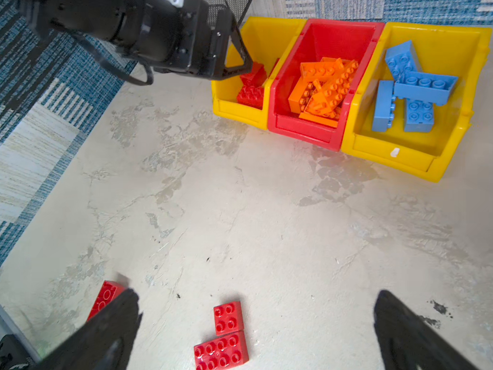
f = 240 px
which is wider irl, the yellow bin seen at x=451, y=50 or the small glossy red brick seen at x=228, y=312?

the yellow bin

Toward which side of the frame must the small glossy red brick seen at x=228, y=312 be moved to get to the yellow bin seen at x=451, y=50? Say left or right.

right

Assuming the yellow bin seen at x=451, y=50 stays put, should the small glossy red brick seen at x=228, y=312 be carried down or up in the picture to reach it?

up

